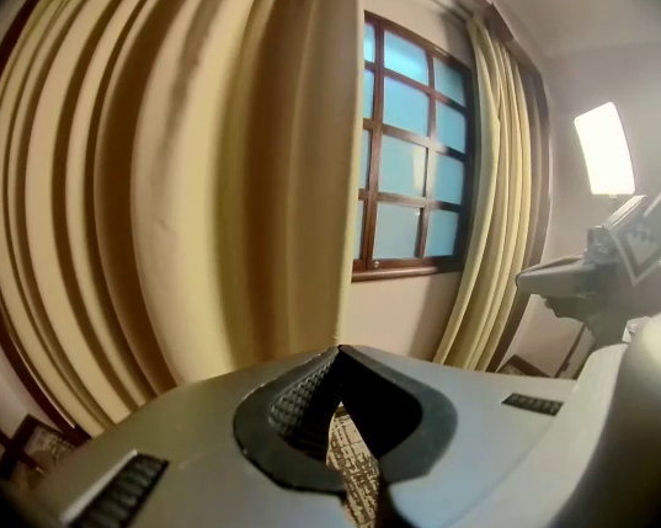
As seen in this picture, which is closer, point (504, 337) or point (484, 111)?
point (484, 111)

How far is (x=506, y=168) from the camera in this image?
0.565 meters

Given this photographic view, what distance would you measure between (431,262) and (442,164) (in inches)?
18.25

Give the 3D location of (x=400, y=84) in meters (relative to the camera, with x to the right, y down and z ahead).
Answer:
(0.273, -0.714, 0.517)

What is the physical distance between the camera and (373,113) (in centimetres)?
53.5

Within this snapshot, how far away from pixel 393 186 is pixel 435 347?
1.037 metres

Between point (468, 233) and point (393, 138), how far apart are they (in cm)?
64.7

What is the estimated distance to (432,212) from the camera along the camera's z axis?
0.741 m

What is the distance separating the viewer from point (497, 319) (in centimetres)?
87.8

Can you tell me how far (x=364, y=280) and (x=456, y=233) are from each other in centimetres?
56.3

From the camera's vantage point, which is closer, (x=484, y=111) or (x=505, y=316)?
(x=484, y=111)

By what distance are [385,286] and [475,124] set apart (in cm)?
96.1

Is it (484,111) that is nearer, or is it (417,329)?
(484,111)

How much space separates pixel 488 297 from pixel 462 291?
16.2cm

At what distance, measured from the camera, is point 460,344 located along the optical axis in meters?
0.874

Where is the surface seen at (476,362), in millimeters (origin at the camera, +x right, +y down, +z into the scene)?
(932, 661, 939)

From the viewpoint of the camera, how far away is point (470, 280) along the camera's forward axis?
2.358 feet

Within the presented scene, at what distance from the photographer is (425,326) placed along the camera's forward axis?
0.944 m

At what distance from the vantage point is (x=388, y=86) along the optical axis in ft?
1.675

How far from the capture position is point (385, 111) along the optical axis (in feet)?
1.785

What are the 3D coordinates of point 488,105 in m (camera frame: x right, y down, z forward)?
(0.701, -0.700, 0.489)
